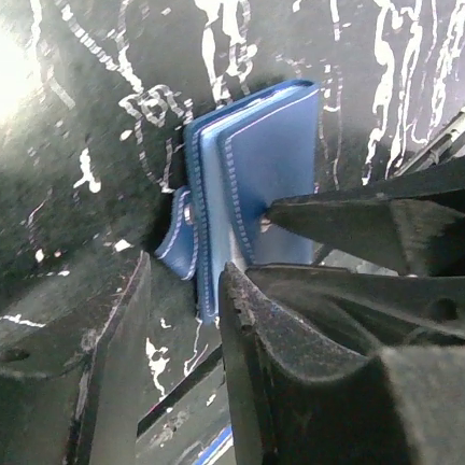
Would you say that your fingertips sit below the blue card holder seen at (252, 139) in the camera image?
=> yes
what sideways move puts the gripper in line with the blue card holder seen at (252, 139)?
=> right 28 mm
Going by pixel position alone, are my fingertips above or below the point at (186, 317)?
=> above
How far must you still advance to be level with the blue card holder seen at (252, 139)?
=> 62 mm
